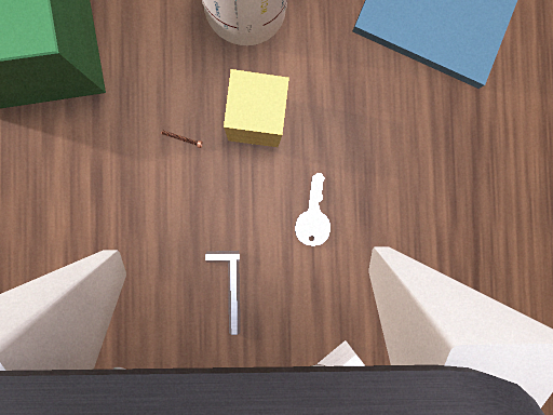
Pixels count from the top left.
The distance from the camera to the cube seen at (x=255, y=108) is 18.8 cm.
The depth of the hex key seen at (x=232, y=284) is 21.1 cm.
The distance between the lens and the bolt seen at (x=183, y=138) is 21.5 cm.
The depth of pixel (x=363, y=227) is 22.5 cm.
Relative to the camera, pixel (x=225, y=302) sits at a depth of 21.7 cm.
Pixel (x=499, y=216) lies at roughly 23.1 cm from the camera.
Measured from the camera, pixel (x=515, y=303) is 23.0 cm away.
